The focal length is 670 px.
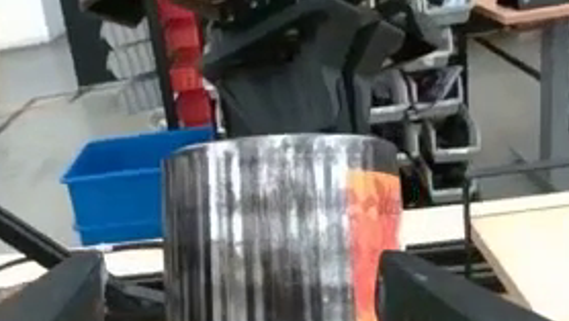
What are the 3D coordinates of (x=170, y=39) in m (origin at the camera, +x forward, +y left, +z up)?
(2.646, 0.466, 0.489)

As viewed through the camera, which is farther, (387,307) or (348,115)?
(348,115)

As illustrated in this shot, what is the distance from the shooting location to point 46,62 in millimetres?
4829

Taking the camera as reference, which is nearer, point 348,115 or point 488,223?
point 348,115

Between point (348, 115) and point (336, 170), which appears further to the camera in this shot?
point (348, 115)

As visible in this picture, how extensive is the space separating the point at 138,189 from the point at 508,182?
142.3 cm

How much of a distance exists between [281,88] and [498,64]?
4.10 m

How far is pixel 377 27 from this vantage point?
0.25 m

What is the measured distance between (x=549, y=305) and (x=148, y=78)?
2.62m

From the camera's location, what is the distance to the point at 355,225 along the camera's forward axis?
0.592 feet

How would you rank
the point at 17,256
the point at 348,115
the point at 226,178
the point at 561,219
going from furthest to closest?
the point at 17,256
the point at 561,219
the point at 348,115
the point at 226,178

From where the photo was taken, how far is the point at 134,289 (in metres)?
0.65

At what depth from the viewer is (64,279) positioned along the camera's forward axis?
8.9cm

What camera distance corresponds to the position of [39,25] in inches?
188.93

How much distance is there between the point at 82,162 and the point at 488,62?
8.676 ft

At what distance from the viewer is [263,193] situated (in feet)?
0.58

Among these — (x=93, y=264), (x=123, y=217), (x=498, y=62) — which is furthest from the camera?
(x=498, y=62)

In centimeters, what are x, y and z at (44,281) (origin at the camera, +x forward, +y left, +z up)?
(8.7, 3.3, -1.7)

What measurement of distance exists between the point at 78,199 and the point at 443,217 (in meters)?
1.82

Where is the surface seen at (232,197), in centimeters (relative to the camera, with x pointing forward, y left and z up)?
(17.8, 1.5, -1.0)

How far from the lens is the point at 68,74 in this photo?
486.3 cm

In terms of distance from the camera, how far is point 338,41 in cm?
24.0

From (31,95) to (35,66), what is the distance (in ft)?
0.73
